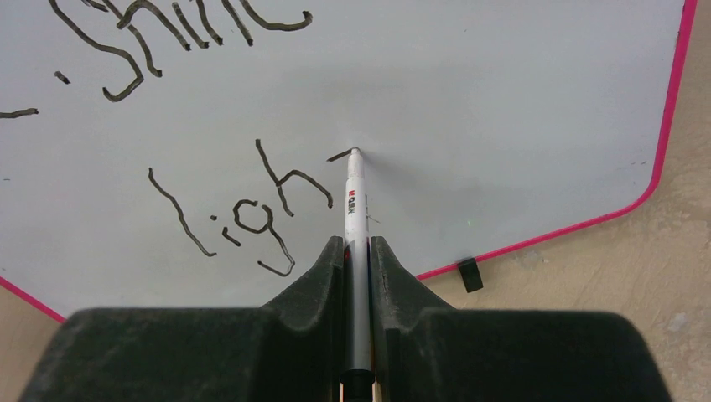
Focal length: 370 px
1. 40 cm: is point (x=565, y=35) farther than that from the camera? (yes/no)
No
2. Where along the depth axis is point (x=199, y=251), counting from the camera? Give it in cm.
23.0 cm
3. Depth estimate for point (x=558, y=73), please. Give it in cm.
18.2 cm
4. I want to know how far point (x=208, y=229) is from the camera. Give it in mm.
219 mm
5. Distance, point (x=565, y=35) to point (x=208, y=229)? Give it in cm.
21.7 cm
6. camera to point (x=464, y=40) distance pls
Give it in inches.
6.6 in
